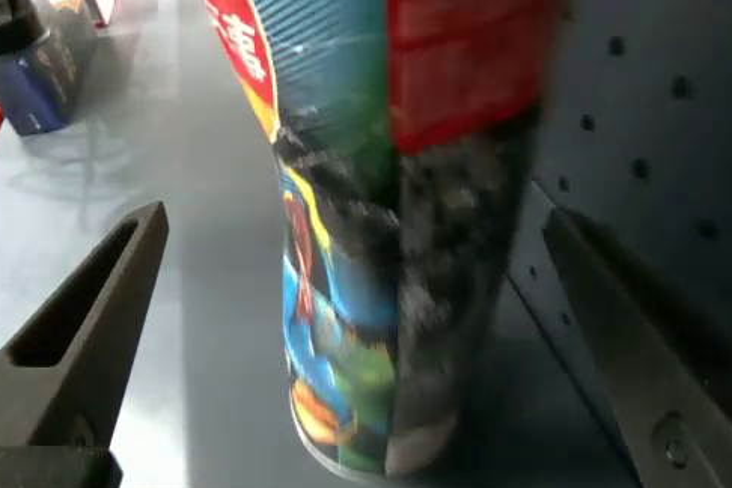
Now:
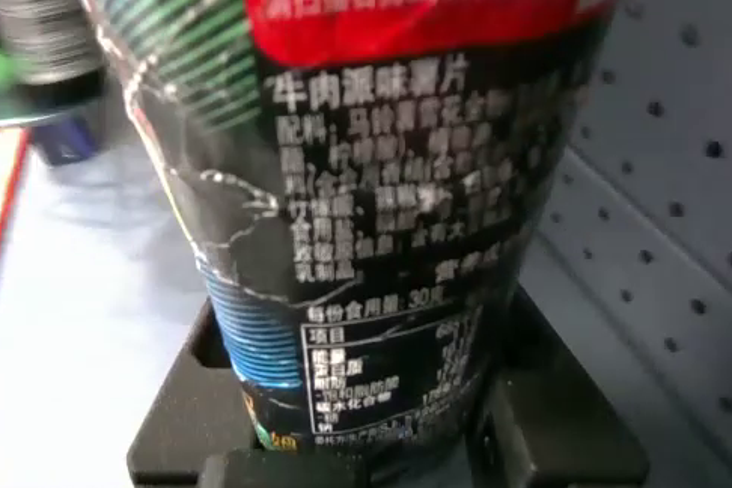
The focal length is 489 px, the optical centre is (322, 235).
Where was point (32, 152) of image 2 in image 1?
[5, 123]
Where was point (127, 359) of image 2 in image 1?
hidden
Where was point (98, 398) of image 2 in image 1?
hidden
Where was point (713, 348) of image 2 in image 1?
hidden
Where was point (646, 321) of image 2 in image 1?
[546, 297]
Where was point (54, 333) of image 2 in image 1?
[4, 292]
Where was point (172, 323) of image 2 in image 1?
hidden
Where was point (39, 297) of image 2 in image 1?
out of view
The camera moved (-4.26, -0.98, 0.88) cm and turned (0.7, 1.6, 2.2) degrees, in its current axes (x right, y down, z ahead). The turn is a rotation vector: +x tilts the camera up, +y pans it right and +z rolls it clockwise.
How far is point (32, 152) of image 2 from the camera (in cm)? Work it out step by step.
Match in image 1: (5, 123)
Lens distortion: small
Corrected for the turn = (5, 123) rotated by (-0.7, -1.6, -2.2) degrees = (-18, 140)
Parallax in x = -18 - 32 = -50 px
Pixels from centre = -18 - 322 = -340 px
Depth = (focal length * move right - pixels from centre * move ahead) / parallax = (489 * (-4.26) - (-340) * 0.88) / (-50) = (-2083.14 - (-299.2)) / (-50) = -1783.94 / (-50) = 35.7 cm
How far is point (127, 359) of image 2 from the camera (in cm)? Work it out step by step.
Match in image 1: hidden, so can't triangulate
Depth by eye: about 24.3 cm
